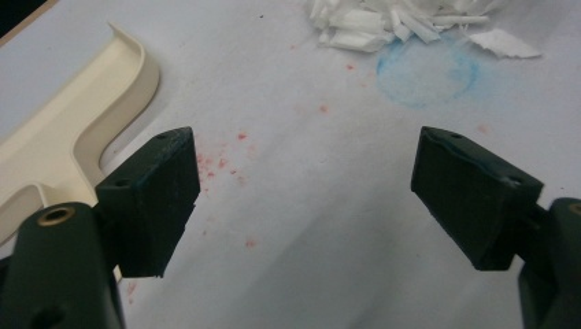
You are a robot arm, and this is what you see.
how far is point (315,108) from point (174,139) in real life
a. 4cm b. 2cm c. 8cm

c.

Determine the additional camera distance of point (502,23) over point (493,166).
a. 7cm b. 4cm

a.

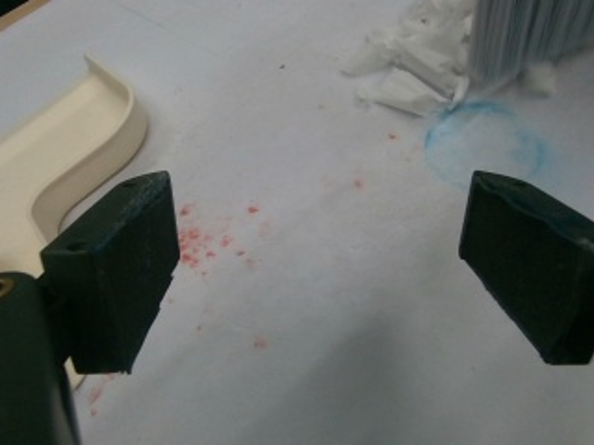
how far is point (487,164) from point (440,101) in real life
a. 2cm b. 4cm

b.

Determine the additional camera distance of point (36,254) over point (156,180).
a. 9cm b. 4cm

a.

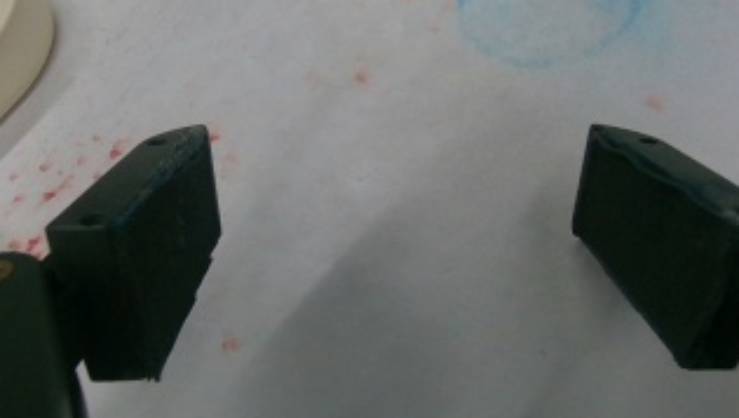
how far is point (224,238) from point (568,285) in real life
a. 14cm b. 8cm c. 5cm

b.

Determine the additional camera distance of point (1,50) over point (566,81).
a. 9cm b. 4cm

b.

